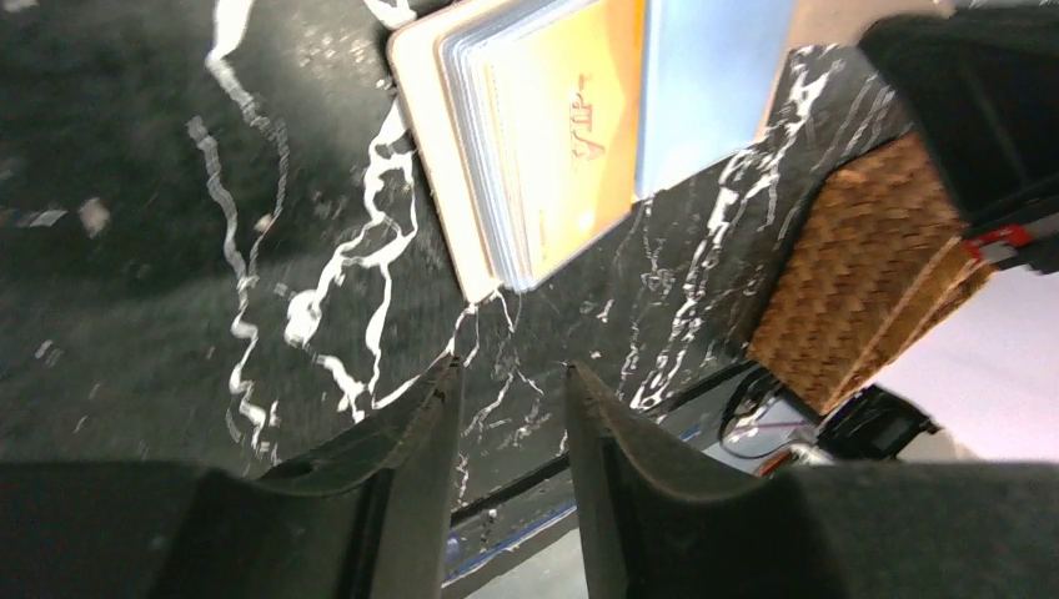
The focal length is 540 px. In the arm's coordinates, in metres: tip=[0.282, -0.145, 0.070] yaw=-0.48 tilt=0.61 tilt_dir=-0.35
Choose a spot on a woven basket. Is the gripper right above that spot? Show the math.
Woven basket: at (881, 275)
Spot straight below the gripper: (413, 253)
Offset right in the image ≈ 0.270 m
Offset up in the image ≈ -0.103 m
Image right, in the arm's axes = (cos(yaw), sin(yaw)) = (cos(-0.48), sin(-0.48)) = (0.887, -0.462)
Image up, in the arm's axes = (-sin(yaw), cos(yaw)) = (0.462, 0.887)
Move = offset right · image right + offset up · image up = 0.270 · (0.887, -0.462) + (-0.103) · (0.462, 0.887) = (0.192, -0.216) m
Target = tip + move = (0.282, -0.145) + (0.192, -0.216) = (0.474, -0.361) m
Distance to move = √(0.192² + (-0.216)²) = 0.289 m
Lined up (within 0.02 m)? 0.289 ≥ 0.02, so no
